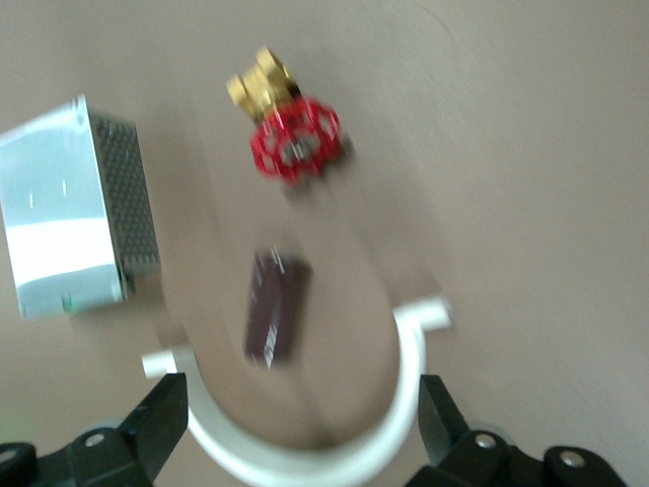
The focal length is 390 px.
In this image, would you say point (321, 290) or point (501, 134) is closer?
point (501, 134)

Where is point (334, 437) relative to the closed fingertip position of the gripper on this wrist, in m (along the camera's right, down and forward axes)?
(0.014, 0.055, 0.078)

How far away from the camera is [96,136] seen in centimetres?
25.2

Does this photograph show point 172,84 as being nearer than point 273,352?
No

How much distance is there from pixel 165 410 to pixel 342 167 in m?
0.158

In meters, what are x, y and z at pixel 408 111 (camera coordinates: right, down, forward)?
(0.045, -0.077, 0.220)

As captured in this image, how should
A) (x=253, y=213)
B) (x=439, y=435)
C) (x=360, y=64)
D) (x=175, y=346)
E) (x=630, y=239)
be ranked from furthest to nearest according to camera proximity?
(x=175, y=346) → (x=253, y=213) → (x=360, y=64) → (x=630, y=239) → (x=439, y=435)

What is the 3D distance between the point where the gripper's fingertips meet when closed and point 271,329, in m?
0.070

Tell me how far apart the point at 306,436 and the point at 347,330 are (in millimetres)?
75

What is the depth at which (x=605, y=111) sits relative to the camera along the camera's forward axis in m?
0.190

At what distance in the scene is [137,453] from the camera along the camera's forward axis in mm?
113

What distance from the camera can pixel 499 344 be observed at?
0.209 metres

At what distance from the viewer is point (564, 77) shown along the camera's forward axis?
0.639 ft

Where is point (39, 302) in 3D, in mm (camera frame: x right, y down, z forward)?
(-199, 38, 269)

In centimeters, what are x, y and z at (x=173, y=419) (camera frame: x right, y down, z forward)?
(-5.4, 6.1, 13.8)

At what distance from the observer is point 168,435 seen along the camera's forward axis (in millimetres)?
134

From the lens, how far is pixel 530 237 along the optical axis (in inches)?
7.96

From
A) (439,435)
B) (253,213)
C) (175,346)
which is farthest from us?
(175,346)

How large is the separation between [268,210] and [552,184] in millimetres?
161

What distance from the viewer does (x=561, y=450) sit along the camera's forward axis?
0.099 metres

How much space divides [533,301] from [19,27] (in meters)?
0.428

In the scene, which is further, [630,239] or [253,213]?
[253,213]

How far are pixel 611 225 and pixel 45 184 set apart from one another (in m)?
0.339

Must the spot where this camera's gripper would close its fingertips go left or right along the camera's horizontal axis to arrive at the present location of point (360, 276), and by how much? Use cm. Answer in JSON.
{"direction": "right", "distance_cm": 3.0}

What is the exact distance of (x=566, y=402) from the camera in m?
0.199

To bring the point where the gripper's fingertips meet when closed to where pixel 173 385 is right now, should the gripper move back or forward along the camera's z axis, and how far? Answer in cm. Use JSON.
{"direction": "back", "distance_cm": 2.6}

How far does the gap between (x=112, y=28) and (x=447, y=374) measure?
332mm
